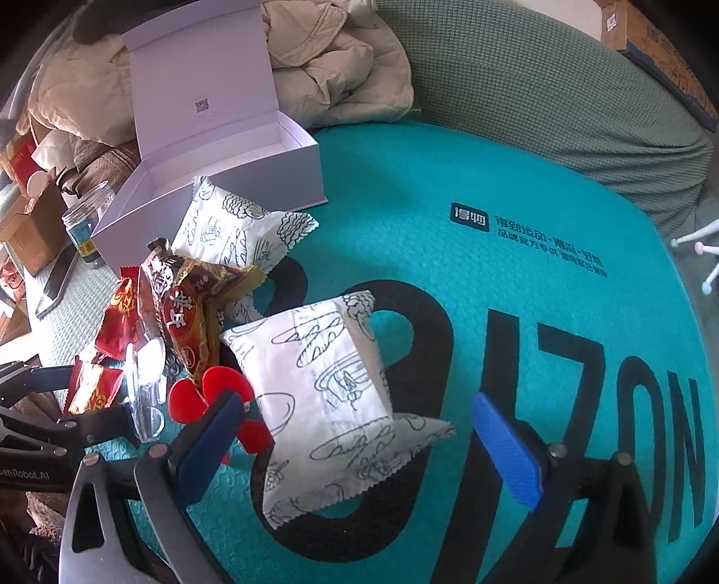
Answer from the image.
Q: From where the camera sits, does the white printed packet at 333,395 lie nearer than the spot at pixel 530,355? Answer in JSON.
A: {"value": true}
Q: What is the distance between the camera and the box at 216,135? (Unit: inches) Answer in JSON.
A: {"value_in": 12.1}
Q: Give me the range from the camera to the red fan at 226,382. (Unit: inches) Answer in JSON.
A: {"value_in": 4.2}
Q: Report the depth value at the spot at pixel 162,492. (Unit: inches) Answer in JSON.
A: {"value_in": 1.8}
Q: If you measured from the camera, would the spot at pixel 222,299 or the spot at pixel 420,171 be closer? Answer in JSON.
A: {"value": "spot at pixel 222,299"}
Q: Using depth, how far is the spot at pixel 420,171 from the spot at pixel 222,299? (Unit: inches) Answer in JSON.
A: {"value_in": 10.4}
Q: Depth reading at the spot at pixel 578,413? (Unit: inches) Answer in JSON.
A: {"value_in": 5.0}
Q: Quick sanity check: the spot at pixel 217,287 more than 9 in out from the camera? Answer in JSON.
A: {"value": false}
